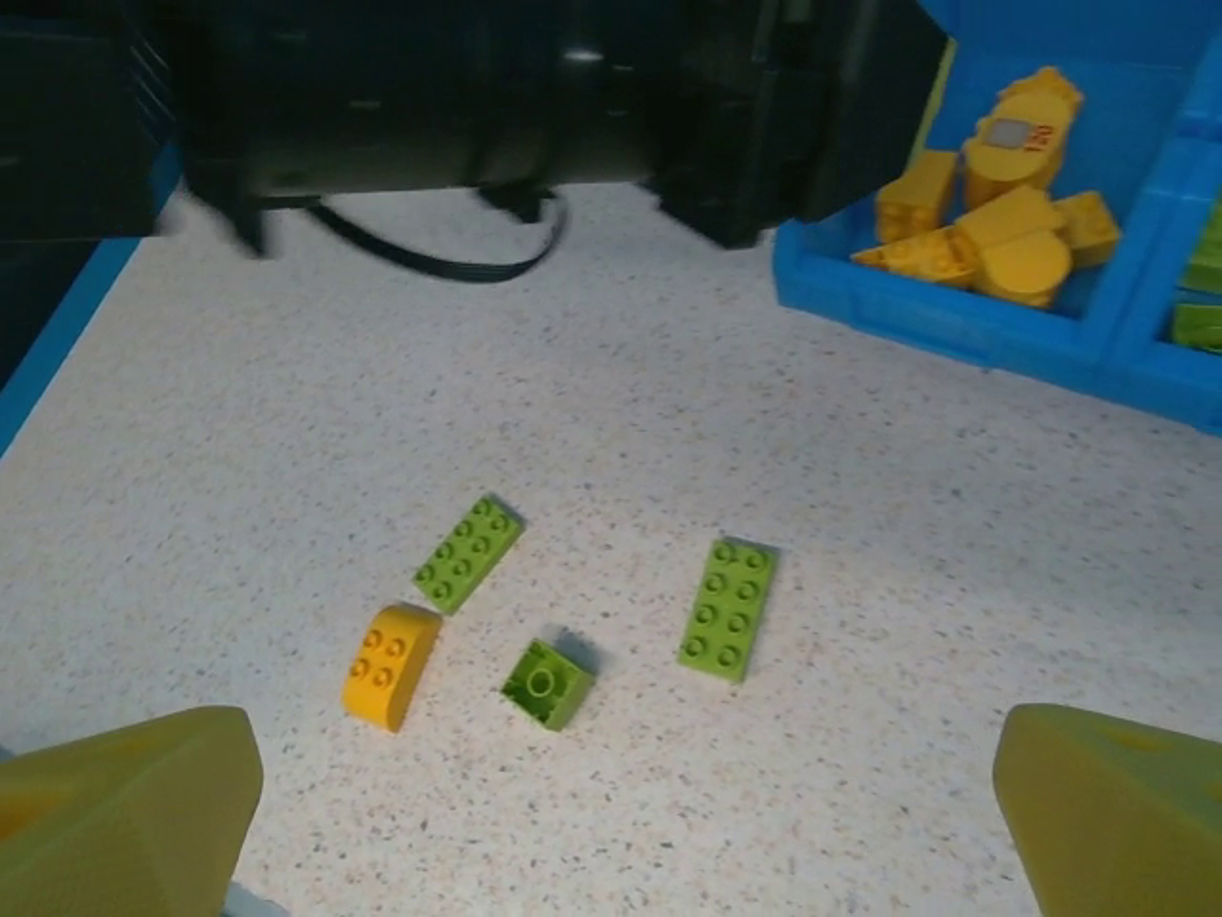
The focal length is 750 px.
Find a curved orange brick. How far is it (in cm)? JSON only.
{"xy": [392, 665], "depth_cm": 39.2}
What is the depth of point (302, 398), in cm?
52.6
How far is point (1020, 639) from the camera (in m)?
0.320
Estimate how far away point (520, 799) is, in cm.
36.0
